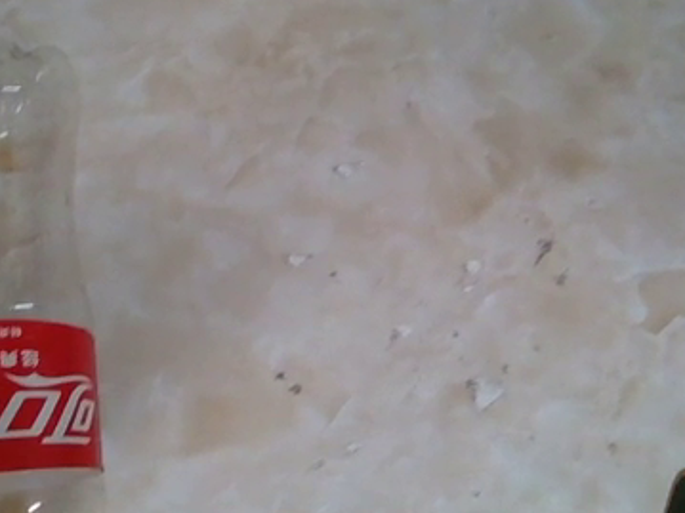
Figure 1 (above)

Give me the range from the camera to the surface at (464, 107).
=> Approx. 0.378 m
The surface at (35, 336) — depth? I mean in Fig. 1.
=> Approx. 0.225 m
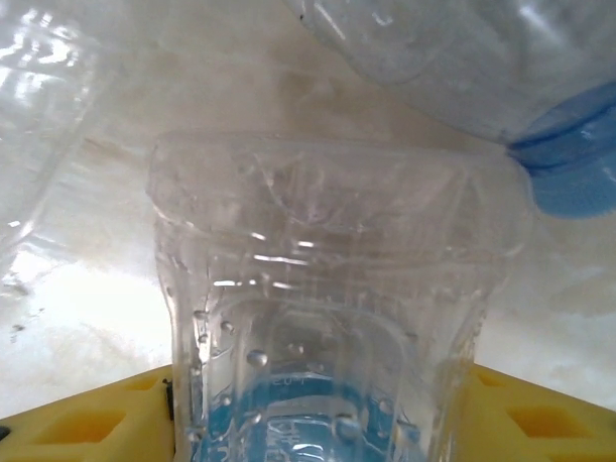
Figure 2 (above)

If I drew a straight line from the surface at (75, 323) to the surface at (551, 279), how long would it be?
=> Approx. 0.155 m
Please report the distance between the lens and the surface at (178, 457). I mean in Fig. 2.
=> Approx. 0.080 m
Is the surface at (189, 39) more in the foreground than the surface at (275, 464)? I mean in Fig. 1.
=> No
